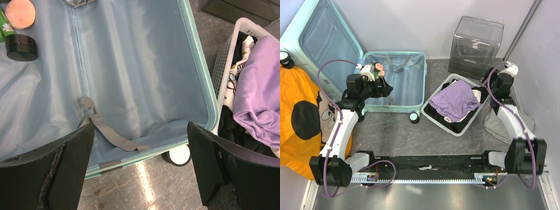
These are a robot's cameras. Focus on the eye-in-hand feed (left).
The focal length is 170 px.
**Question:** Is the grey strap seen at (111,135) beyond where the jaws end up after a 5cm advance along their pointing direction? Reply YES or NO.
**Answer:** YES

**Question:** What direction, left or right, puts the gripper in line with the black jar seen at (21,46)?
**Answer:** Left

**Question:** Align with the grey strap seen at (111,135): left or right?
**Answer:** Left

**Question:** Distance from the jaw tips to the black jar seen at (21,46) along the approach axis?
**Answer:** 18cm

